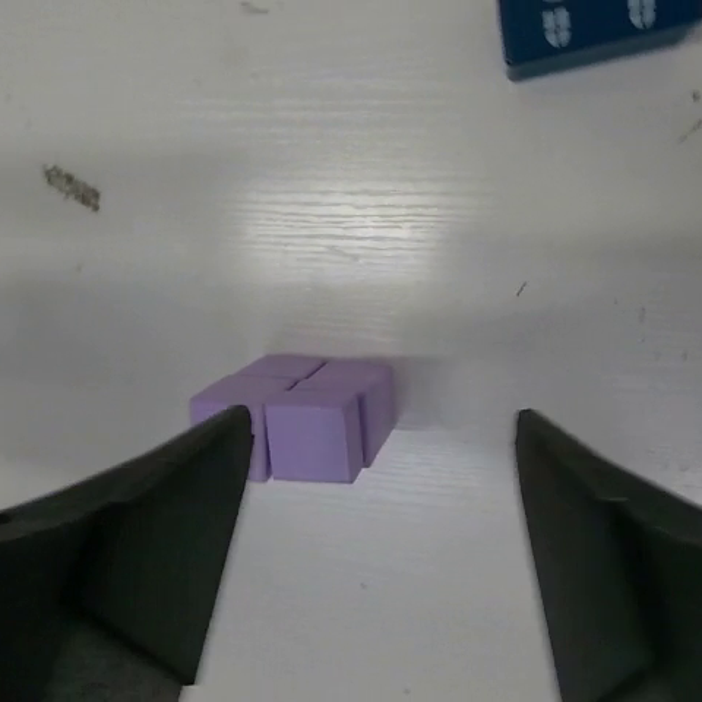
Is the small dark scrap at (x=76, y=190) to the left or right of the gripper in the image? -> Left.
camera frame: the location of the small dark scrap at (x=76, y=190) relative to the dark blue block at (x=552, y=35), as left/right, up/down, forward/back distances? No need to be exact. -> 8 inches left, 1 inch down, 3 inches forward.
